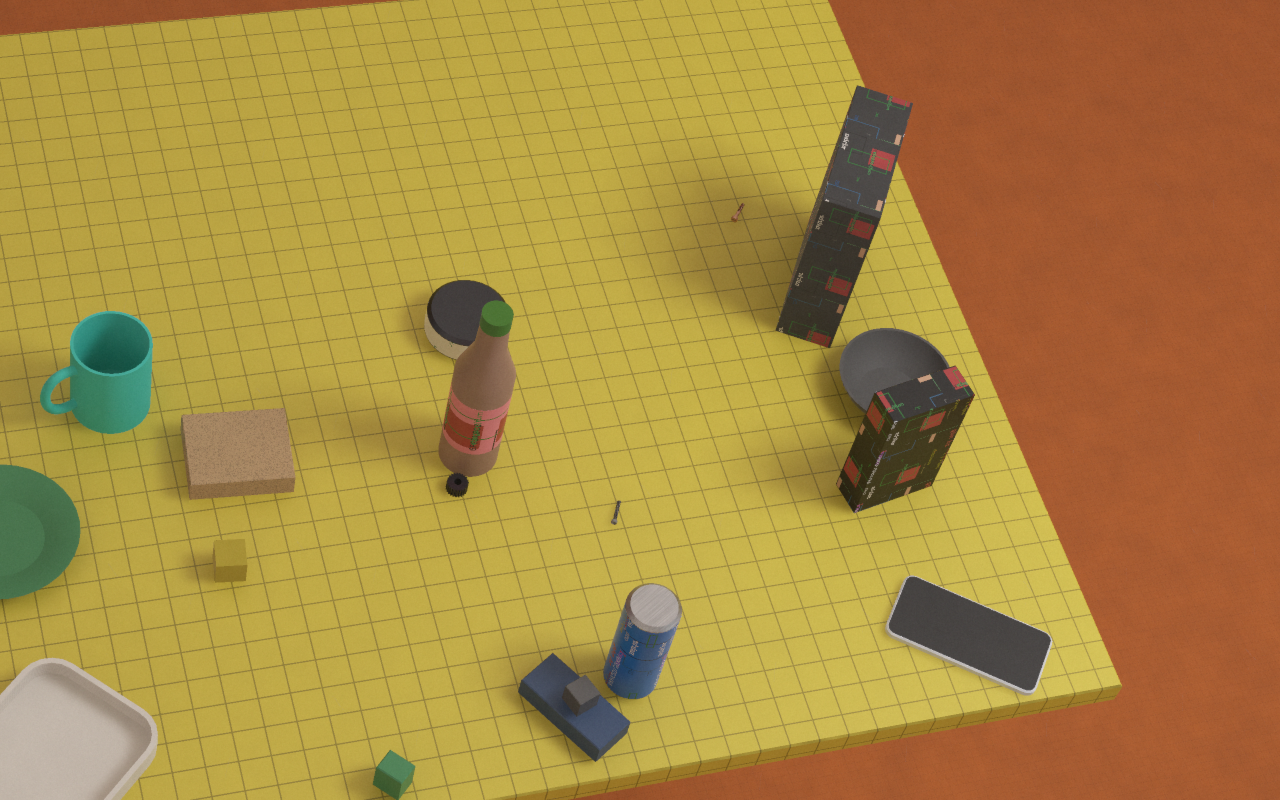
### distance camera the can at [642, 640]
241 cm

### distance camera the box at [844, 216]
263 cm

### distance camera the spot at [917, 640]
259 cm

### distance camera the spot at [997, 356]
392 cm

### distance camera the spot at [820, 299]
274 cm

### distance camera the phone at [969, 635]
260 cm

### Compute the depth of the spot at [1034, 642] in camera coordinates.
261 cm

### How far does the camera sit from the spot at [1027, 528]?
270 cm

